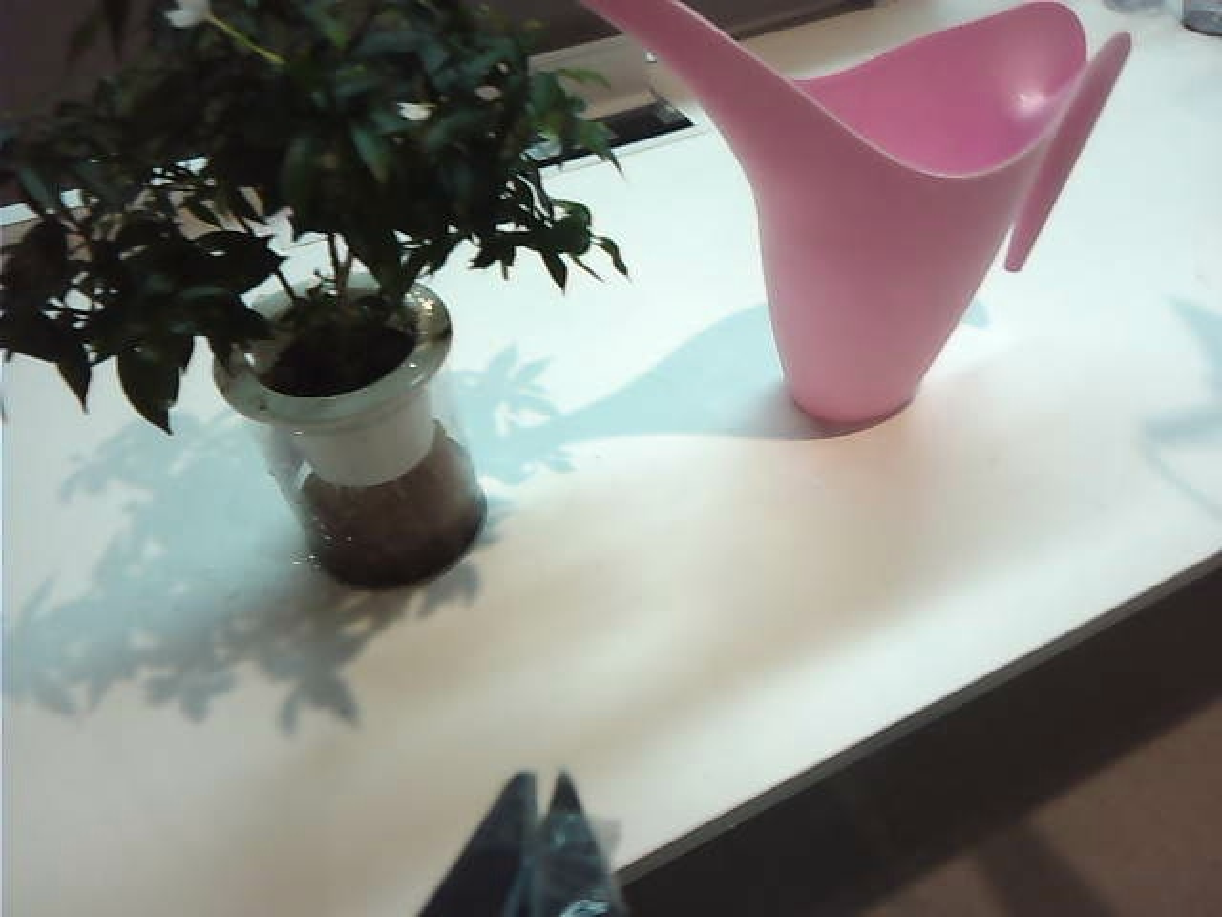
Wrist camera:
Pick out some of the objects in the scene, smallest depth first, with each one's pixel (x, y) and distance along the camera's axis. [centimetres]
- potted plant: [272, 184]; 34.2 cm
- pink watering can: [886, 188]; 39.2 cm

